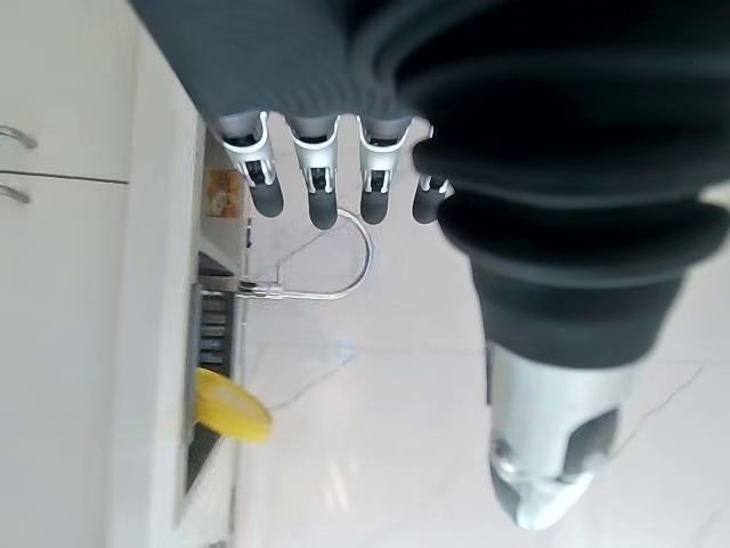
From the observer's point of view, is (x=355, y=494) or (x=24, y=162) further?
(x=355, y=494)

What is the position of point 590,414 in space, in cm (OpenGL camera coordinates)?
(4.3, -2.3, -6.8)

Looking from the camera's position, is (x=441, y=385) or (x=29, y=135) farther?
(x=441, y=385)

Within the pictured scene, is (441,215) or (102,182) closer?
(441,215)

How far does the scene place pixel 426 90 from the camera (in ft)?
0.194

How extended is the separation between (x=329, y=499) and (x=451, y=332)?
0.566 meters

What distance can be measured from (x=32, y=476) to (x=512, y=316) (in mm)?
566

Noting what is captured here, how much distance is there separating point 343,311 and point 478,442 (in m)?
0.552

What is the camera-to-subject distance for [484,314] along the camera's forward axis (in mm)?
71

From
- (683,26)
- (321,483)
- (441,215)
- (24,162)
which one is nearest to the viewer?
(683,26)

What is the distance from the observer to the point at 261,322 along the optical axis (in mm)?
935

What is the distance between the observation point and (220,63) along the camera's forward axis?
0.068 m

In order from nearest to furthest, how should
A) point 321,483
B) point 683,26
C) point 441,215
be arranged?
point 683,26 < point 441,215 < point 321,483

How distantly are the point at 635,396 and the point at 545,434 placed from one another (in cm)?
123.4

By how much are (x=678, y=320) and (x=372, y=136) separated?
1280 millimetres

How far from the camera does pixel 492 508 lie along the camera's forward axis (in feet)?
3.399

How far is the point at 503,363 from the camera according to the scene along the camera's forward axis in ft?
0.233

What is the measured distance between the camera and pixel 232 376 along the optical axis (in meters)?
0.777

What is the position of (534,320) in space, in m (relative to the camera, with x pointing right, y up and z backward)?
(0.028, -0.004, -0.061)

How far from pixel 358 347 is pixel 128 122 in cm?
70.9

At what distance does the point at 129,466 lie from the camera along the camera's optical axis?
37.5 cm

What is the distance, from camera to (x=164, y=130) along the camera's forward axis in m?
0.383

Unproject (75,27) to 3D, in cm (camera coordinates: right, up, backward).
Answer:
(-34.1, 31.0, -39.9)
